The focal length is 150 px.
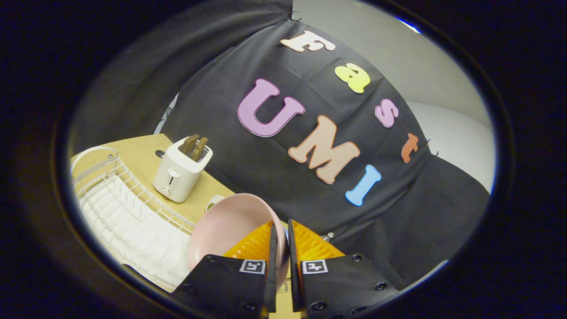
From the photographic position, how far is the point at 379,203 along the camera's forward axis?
2.811 ft

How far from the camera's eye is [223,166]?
0.762m

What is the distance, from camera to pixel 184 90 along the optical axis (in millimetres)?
550

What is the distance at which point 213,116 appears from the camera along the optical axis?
0.682m

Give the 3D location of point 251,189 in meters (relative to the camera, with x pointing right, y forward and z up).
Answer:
(-0.200, 0.808, -0.162)

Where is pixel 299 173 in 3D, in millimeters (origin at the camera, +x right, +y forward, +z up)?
(73, 807, -52)

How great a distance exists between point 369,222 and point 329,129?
84.4cm

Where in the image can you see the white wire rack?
(128, 208)

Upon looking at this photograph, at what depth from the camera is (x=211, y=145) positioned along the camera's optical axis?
725 mm

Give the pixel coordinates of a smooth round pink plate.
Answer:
[226,226]

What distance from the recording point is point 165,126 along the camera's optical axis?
637mm

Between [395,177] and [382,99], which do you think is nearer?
[382,99]

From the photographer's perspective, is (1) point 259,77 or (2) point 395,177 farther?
(2) point 395,177

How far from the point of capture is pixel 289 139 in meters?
0.765

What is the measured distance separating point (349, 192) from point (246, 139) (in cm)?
72.0

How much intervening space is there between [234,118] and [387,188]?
1.121 meters

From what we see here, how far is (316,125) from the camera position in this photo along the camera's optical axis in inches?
29.82

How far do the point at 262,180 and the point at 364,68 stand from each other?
3.709 feet

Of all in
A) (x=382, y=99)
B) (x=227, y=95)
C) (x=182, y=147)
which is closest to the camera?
(x=182, y=147)
